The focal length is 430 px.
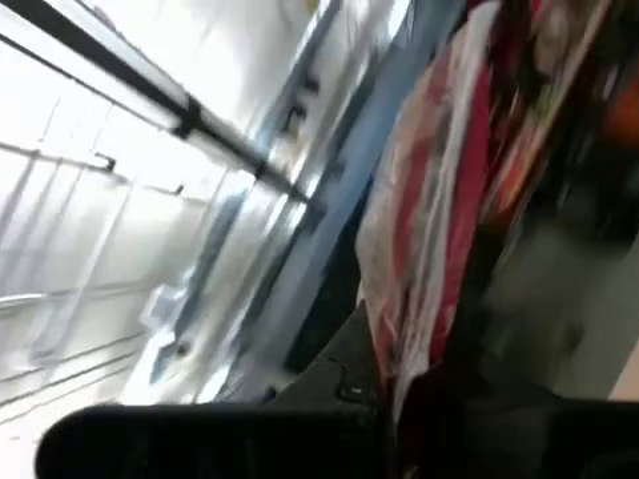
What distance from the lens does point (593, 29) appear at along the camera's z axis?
8.461ft

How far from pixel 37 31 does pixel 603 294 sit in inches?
106.92

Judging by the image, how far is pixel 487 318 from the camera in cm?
304.0

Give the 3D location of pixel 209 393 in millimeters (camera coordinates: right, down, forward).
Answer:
(-1209, 1704, 4803)

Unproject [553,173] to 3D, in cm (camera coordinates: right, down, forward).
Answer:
(144.9, -40.8, 258.2)

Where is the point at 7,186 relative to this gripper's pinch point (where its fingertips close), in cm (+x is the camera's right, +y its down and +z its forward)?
(-163.8, -29.3, 219.4)

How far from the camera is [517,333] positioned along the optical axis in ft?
9.506

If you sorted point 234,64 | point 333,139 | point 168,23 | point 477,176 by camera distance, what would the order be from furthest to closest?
1. point 333,139
2. point 234,64
3. point 168,23
4. point 477,176

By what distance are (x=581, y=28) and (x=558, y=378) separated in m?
2.321

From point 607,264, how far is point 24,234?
133.08 inches

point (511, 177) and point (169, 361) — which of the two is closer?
point (511, 177)

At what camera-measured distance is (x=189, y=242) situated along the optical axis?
4142 millimetres

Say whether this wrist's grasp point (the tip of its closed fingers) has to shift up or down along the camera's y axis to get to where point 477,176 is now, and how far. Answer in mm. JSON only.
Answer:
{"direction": "up", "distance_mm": 29}

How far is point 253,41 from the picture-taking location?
345.7 cm

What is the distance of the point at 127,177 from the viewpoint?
3060 mm

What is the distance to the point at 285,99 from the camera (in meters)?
4.066

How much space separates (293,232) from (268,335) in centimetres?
116.3

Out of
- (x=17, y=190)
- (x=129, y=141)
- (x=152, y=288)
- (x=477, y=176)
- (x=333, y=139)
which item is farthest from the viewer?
(x=333, y=139)

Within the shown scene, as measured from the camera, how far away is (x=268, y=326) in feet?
15.430

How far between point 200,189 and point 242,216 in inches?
18.26

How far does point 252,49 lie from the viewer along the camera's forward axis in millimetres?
3485

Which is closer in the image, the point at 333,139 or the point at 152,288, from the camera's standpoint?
the point at 152,288

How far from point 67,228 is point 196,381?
248.2 cm

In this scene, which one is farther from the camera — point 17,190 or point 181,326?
point 181,326

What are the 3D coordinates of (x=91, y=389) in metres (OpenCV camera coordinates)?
(-1.947, 1.281, 3.741)

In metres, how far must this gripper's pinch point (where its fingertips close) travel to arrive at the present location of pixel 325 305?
4.477

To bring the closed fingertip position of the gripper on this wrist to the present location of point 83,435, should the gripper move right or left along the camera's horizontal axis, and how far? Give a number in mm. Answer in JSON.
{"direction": "left", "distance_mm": 36}
